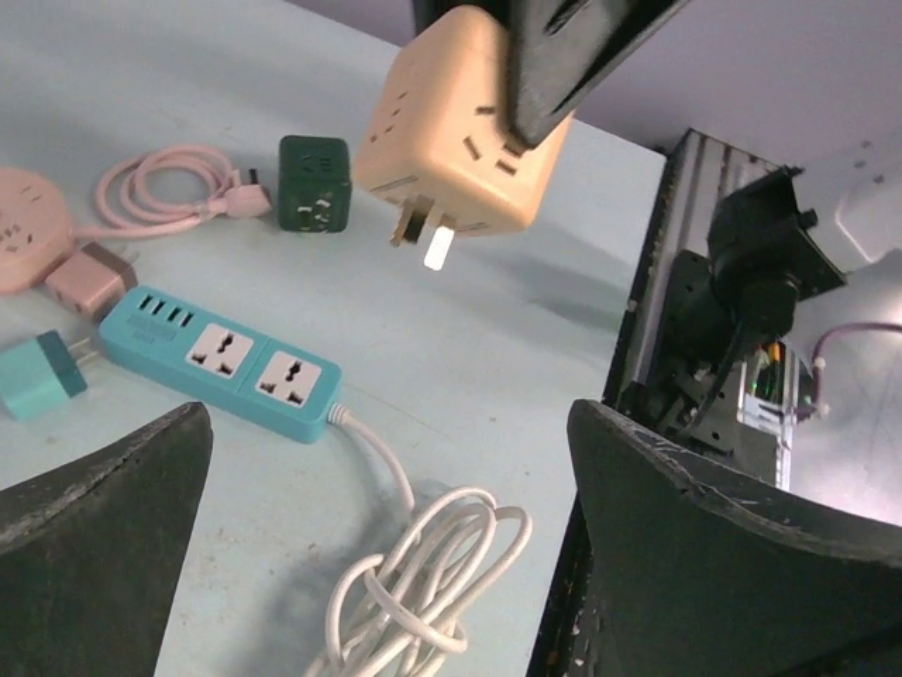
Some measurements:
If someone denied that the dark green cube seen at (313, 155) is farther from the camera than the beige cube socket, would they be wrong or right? Wrong
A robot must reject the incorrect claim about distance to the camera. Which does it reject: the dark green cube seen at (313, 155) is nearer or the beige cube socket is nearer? The dark green cube is nearer
